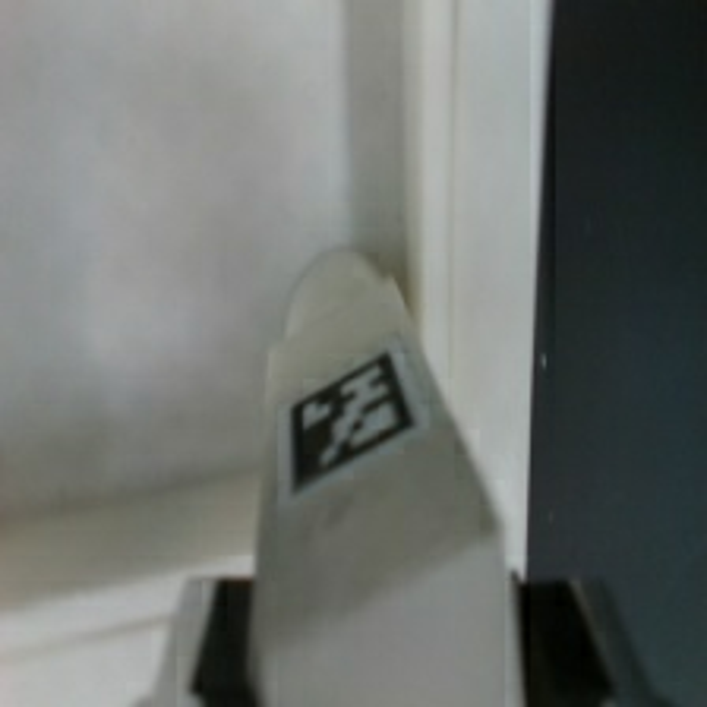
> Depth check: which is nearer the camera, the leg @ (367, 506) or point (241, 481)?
It's the leg @ (367, 506).
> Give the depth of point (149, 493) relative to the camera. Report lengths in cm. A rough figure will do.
Point (149, 493) sits about 14 centimetres away.
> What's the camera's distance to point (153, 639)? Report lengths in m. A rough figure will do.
0.13 metres.
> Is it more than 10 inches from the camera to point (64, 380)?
no
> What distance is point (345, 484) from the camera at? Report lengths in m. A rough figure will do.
Roughly 0.08 metres from the viewpoint.
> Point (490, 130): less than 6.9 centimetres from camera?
no
